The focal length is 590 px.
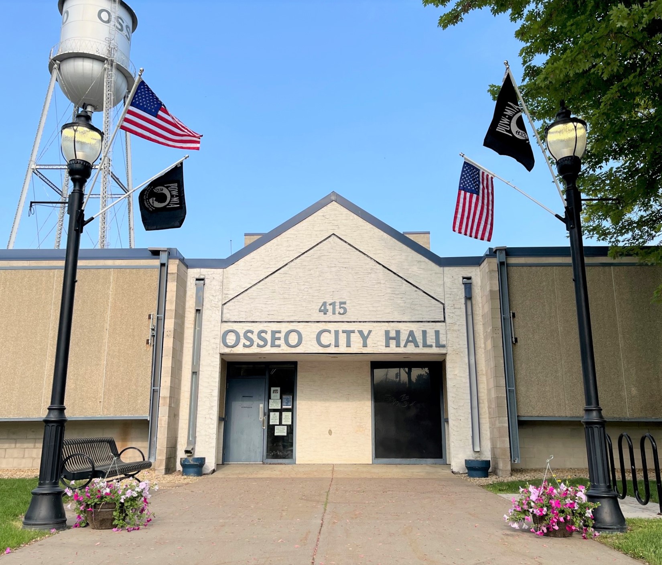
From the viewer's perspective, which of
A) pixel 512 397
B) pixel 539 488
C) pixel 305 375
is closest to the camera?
pixel 539 488

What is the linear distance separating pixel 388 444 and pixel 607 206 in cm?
780

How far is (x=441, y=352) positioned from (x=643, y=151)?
6.27m

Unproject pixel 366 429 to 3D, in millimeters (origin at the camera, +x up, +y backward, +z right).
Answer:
(-3832, -15414, 917)

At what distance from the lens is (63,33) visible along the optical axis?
2566 centimetres

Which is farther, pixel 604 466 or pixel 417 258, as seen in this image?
pixel 417 258

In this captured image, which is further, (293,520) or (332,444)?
(332,444)

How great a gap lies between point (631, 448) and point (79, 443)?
28.0 feet

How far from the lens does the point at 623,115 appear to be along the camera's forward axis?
443 inches

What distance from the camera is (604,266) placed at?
45.3 ft

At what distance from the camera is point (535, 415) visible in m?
13.2

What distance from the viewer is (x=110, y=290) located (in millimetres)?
14117

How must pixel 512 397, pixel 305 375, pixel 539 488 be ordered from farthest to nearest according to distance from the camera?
pixel 305 375 > pixel 512 397 > pixel 539 488

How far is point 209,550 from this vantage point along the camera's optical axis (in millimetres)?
6148

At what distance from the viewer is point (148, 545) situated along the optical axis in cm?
636

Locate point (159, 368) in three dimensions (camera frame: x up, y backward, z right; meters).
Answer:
(-1.99, -13.62, -3.95)

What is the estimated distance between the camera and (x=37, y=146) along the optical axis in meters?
25.3

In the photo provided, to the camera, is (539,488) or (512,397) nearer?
(539,488)

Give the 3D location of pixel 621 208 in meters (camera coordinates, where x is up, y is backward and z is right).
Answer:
(1.46, -11.61, 5.71)

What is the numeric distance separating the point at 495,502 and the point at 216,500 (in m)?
4.49

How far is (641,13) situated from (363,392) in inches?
416

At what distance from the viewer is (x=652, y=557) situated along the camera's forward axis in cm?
556

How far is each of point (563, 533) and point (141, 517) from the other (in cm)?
502
